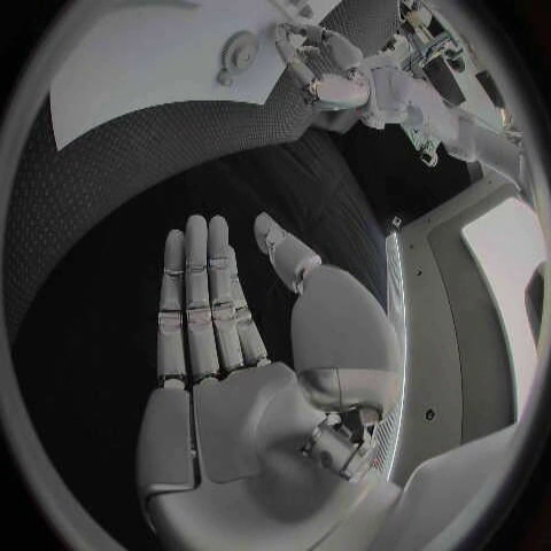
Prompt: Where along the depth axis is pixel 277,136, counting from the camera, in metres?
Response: It's about 0.516 metres away.

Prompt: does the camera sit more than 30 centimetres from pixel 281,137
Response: yes

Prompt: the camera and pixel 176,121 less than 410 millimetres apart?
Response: yes

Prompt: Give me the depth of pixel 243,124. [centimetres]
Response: That's 31.8 centimetres.

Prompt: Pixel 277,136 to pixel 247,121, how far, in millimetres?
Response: It comes to 251 millimetres.

